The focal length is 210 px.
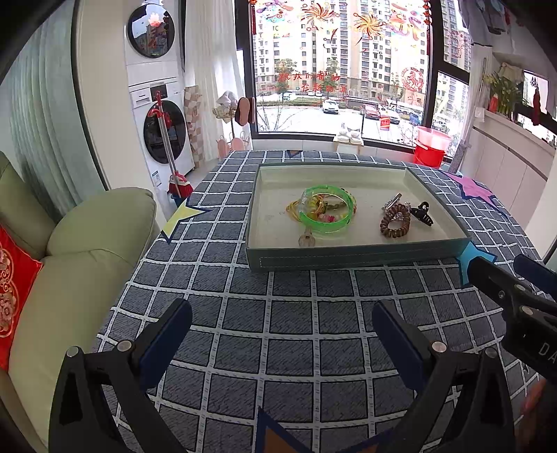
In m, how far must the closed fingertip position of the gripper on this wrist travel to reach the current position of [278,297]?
0.074

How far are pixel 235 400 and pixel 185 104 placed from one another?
1.943 m

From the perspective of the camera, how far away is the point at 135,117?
94.5cm

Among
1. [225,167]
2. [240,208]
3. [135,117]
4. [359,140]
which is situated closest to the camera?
[240,208]

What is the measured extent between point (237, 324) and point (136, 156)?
1.012 metres

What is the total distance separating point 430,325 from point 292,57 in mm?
2133

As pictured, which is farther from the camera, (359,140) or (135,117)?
(359,140)

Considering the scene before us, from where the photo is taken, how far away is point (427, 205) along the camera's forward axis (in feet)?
0.901

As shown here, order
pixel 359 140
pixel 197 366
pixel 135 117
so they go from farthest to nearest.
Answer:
pixel 359 140 → pixel 135 117 → pixel 197 366

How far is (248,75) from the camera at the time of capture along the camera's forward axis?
1.549 metres

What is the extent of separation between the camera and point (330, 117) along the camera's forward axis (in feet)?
5.899

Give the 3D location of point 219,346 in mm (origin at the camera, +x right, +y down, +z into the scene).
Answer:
(-53, 93, 163)

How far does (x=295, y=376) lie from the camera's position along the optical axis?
0.143m

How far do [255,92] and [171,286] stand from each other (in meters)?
2.085

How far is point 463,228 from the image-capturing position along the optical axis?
8.66 inches

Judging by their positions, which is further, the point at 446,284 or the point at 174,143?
the point at 174,143

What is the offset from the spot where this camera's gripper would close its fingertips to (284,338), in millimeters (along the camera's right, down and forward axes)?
(4, 51, 39)

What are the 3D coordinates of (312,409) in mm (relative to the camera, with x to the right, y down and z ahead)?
(23, 128, 121)

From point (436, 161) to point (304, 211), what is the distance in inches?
76.21

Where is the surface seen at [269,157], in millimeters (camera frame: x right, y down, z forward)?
(-25, -185, 469)

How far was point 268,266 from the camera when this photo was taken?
0.218 m

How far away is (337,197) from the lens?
307 mm

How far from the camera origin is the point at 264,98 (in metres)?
1.755

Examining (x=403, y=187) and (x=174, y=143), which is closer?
(x=403, y=187)

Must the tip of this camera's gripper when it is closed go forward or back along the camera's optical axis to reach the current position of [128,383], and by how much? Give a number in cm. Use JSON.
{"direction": "back", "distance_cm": 8.8}

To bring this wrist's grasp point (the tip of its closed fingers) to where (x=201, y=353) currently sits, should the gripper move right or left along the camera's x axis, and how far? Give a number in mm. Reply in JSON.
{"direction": "left", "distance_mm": 68}

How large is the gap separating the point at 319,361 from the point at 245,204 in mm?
245
